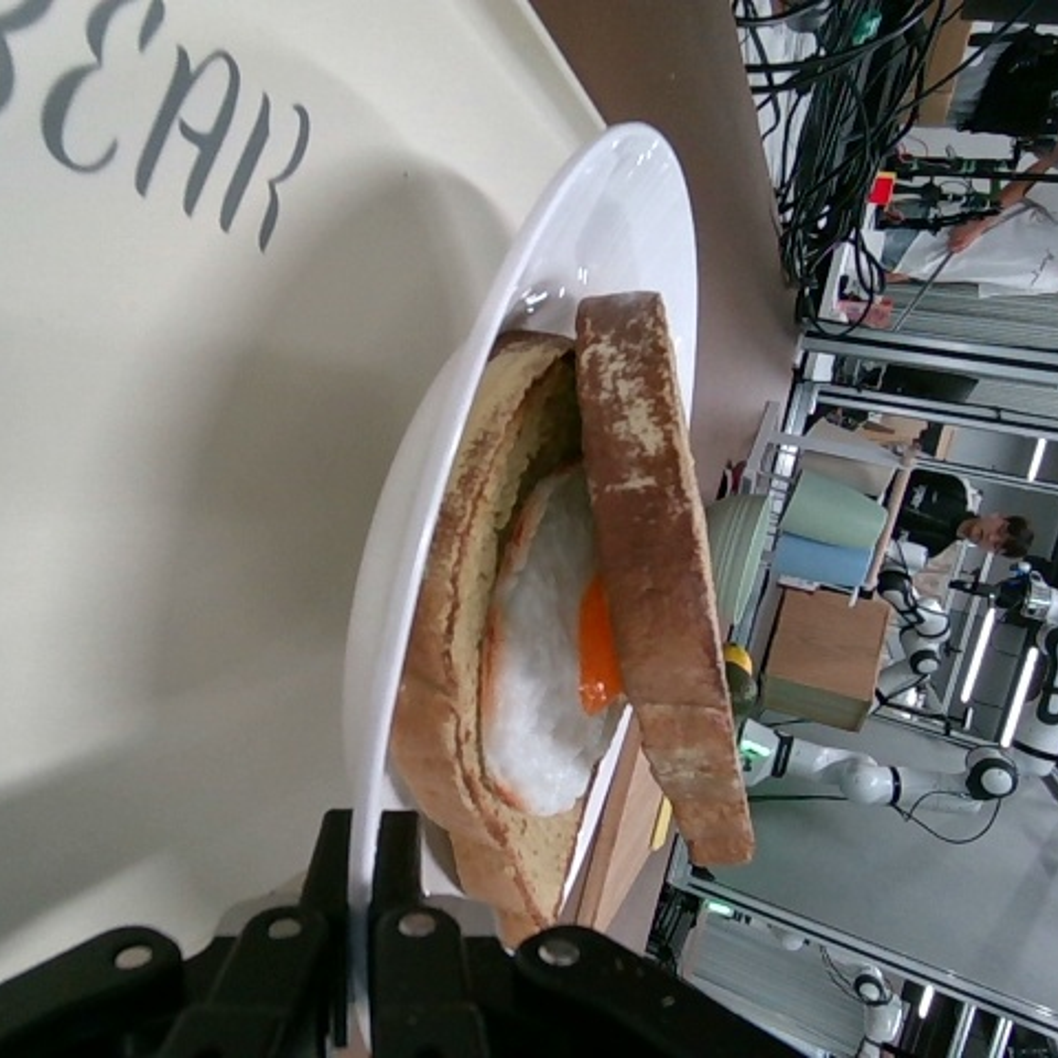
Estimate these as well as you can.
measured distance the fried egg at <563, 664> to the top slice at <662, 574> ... 3.3cm.
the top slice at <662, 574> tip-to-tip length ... 12.5cm.
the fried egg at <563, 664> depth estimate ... 17.9cm.
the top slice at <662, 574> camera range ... 15.7cm.
